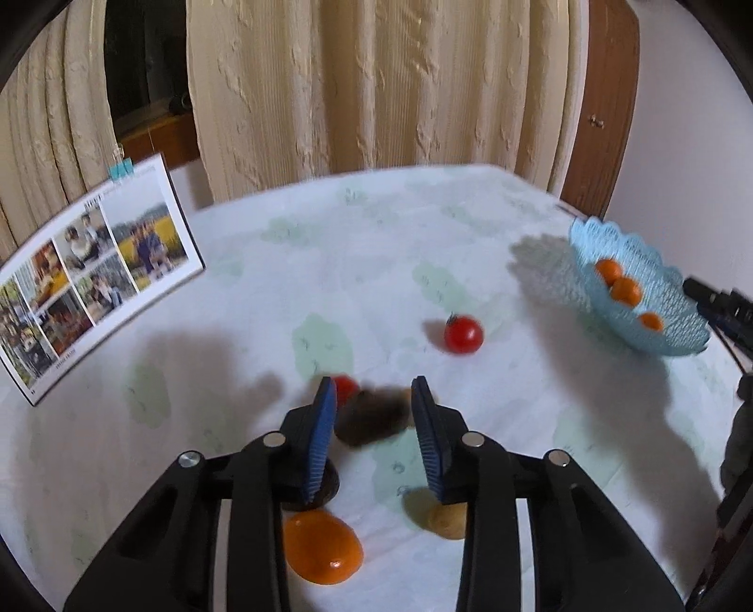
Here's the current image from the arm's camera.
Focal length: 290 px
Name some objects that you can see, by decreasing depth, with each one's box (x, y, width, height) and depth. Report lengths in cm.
orange fruit: [594, 258, 29, 29], 24.3 cm
red tomato: [444, 315, 40, 39], 19.4 cm
red tomato: [332, 374, 27, 35], 16.5 cm
brown potato: [428, 503, 39, 37], 10.9 cm
orange fruit: [283, 509, 81, 76], 9.4 cm

